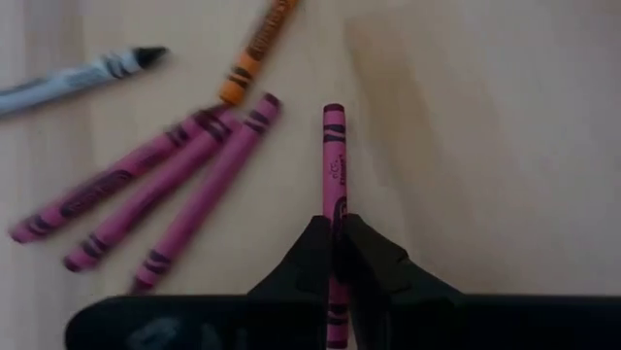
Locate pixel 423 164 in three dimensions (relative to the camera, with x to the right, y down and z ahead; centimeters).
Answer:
(4.0, -0.5, 11.2)

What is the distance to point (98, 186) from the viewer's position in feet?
0.372

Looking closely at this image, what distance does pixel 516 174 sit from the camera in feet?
0.360

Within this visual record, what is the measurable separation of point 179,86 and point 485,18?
0.123m

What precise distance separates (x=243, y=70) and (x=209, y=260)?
0.071m

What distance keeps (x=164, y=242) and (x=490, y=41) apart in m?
0.141

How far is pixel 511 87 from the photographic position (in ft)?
0.380

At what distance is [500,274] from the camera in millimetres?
104

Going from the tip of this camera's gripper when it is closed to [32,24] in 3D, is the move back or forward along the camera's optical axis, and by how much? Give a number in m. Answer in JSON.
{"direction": "forward", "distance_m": 0.023}

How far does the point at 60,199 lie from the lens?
0.113 metres

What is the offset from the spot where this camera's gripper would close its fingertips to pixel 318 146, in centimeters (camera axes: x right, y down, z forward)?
(-0.8, -3.1, 0.6)

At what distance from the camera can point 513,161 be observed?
111 millimetres

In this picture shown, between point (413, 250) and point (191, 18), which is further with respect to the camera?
point (191, 18)

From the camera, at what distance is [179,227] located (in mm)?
108

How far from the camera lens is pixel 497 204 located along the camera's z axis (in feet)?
0.355

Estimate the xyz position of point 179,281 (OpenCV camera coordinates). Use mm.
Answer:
(-46, 36, 109)

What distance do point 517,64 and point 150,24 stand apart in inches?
5.77

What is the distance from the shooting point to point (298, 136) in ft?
0.382

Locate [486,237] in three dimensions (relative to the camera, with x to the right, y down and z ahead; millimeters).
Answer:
(59, 20, 106)

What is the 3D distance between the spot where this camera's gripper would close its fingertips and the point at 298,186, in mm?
22

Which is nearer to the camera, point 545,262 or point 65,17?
point 545,262

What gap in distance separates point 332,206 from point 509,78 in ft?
0.273

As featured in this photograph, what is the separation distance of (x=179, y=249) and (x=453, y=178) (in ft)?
0.325

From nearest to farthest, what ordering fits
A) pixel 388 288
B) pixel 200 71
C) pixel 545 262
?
pixel 388 288 → pixel 545 262 → pixel 200 71

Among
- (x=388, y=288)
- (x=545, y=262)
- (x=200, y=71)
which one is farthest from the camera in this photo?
(x=200, y=71)

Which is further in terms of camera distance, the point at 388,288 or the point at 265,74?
the point at 265,74

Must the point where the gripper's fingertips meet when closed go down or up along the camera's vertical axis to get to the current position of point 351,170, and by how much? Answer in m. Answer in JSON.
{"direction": "up", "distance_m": 0.022}
